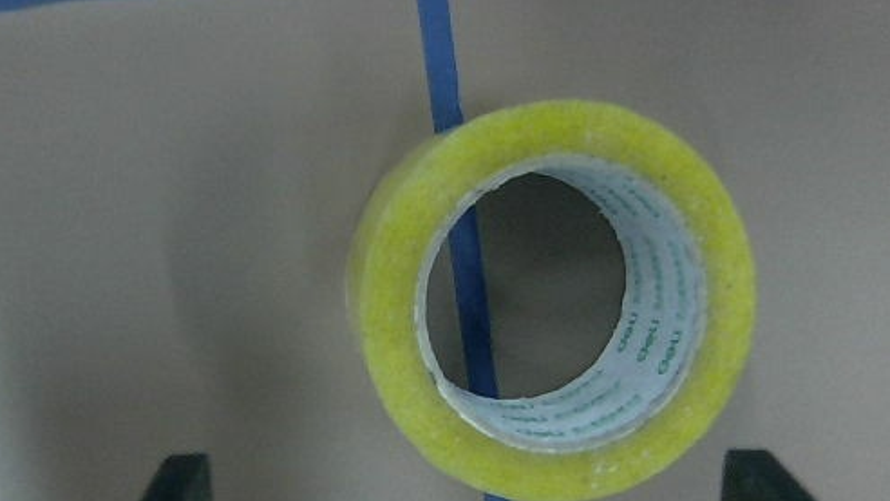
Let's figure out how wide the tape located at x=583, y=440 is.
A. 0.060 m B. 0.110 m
B.
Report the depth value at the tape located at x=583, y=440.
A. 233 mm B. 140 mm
A.
